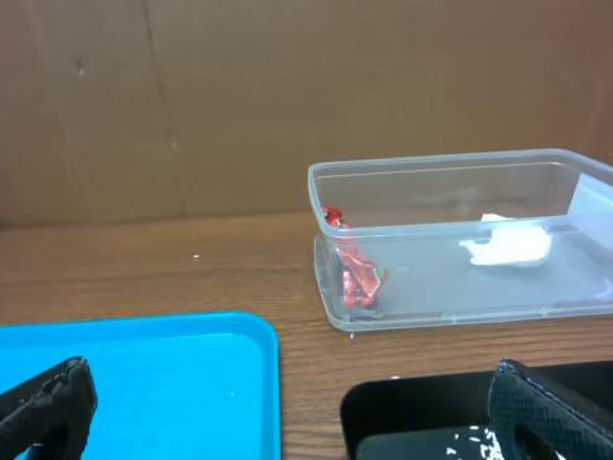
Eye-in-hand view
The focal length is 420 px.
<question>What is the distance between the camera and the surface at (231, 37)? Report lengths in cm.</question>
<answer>From the lens, the surface at (231, 37) is about 52 cm away.</answer>
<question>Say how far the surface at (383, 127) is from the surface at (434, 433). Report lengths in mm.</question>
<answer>A string stretched from the surface at (383, 127) to the surface at (434, 433) would measure 408 mm.</answer>
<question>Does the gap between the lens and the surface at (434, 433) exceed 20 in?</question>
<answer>No.</answer>
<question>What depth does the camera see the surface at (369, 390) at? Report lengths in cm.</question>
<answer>The distance between the lens and the surface at (369, 390) is 27 cm.</answer>
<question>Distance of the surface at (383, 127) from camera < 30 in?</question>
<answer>Yes.</answer>
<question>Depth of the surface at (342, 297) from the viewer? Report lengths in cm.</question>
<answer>Along the camera's viewing axis, the surface at (342, 297) is 38 cm out.</answer>
